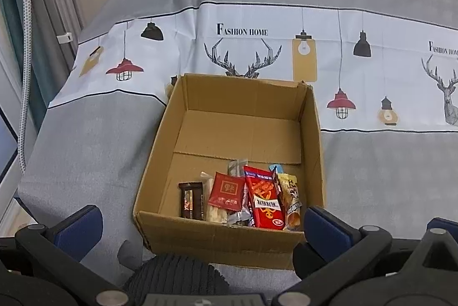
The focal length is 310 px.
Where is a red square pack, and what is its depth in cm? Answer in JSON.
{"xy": [226, 191], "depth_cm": 53.0}
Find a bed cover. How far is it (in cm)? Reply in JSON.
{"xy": [401, 155], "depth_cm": 64.3}
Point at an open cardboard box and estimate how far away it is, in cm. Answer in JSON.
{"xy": [235, 126], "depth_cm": 69.6}
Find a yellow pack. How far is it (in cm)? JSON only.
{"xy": [291, 199], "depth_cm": 53.1}
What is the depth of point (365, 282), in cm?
6.2
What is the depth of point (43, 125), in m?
0.535
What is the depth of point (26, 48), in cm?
77.2
